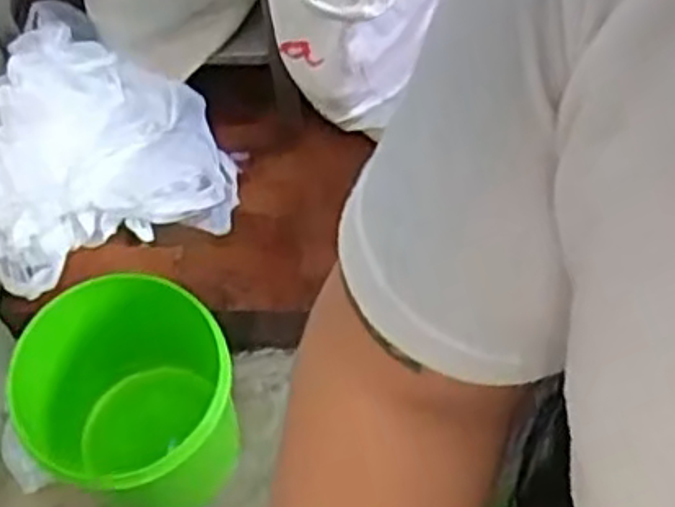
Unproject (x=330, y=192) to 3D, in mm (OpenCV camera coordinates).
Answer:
(-12, -101, 1572)

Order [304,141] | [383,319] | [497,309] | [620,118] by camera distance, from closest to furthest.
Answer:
[620,118] → [497,309] → [383,319] → [304,141]

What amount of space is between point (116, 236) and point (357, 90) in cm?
45.4

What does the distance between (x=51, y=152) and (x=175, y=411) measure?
1.424ft

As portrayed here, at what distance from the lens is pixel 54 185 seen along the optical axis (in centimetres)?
139.7

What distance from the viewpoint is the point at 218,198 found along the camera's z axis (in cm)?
151.7

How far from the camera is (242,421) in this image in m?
1.49

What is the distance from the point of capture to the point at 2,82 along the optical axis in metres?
1.35

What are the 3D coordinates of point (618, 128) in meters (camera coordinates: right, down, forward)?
(0.062, -0.027, 0.211)

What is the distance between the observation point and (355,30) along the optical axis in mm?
1150

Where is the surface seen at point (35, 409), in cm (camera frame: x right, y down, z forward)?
(-45.5, 23.5, 141.2)

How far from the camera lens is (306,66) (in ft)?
4.17

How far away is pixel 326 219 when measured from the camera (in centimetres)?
157.1

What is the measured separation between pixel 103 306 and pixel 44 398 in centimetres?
20.7

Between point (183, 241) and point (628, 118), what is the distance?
131.9cm

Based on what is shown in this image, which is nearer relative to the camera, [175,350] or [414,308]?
[414,308]

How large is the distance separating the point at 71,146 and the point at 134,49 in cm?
17.9

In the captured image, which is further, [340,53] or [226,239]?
[226,239]

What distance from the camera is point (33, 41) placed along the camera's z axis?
1404 mm

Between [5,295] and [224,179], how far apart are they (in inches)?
15.12

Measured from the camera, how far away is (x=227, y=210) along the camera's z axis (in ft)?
4.98

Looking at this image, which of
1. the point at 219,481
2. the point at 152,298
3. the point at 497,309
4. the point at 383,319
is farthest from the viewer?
the point at 219,481

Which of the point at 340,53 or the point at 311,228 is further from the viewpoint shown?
the point at 311,228
